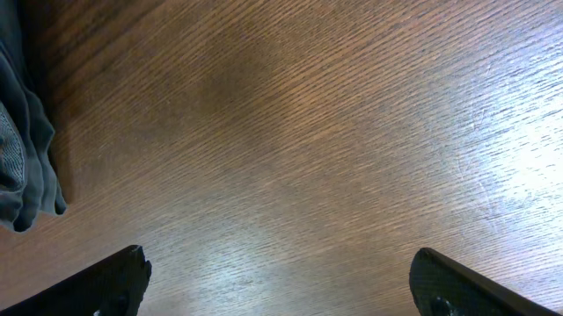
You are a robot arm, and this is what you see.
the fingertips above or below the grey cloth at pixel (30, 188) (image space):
Below.
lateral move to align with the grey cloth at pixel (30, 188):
Left by 0.193 meters.
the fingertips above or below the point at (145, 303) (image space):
Above.
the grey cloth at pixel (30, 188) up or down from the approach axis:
Down.
